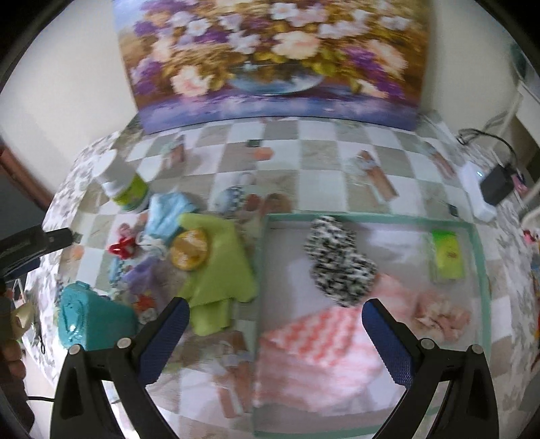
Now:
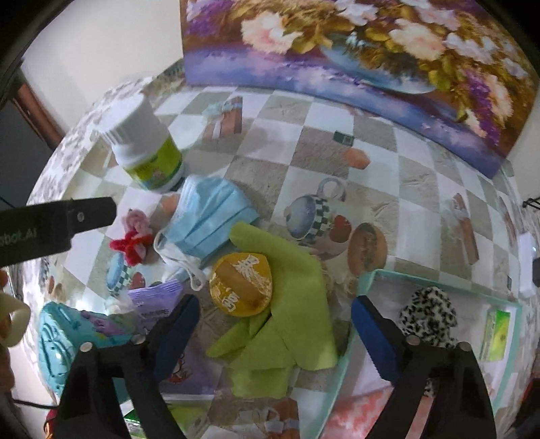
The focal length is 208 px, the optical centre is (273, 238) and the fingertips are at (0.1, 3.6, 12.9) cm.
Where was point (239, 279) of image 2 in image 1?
[186, 245]
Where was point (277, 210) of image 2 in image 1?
[210, 202]
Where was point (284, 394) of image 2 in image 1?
[227, 324]
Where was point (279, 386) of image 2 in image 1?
[222, 316]
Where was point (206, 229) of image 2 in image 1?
[166, 223]
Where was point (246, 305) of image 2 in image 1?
[192, 260]
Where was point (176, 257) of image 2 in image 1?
[150, 243]
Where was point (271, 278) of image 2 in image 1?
[205, 240]
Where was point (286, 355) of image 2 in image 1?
[222, 290]
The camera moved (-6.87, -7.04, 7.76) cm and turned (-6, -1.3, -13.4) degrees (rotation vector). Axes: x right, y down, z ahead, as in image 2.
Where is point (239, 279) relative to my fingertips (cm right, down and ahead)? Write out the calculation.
Match in image 1: (186, 245)
Lens distortion: small
Corrected for the turn = (186, 245) rotated by (6, 1.3, 13.4) degrees = (194, 204)
Parallax in y = 204 - 279 = -75 px
Pixels from centre = 204 - 238 = -34 px
Depth = (focal length * move down - pixels from centre * move ahead) / parallax = (208 * (-7.04) - (-34) * 7.76) / (-75) = (-1464.32 - (-263.84)) / (-75) = -1200.48 / (-75) = 16.0 cm
Right of the camera: about -2.7 cm
Down from the camera: about 3.3 cm
From the fingertips = (right, down, depth) - fingertips = (-2.7, 3.3, 16.0) - (0.1, 3.6, 12.9) = (-2.8, -0.3, 3.1) cm
Is that point where the fingertips would close? no
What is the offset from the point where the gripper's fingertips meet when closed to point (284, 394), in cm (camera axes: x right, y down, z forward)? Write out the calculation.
Match in image 1: (227, 324)
Lens distortion: too large to triangulate
Depth by eye: about 13.2 cm
Right of the camera: about 0.9 cm
Down from the camera: about 12.6 cm
From the fingertips = (right, down, depth) - fingertips = (0.9, 12.6, 13.2) - (0.1, 3.6, 12.9) = (0.8, 9.0, 0.3) cm
Is that point where the fingertips would close? no
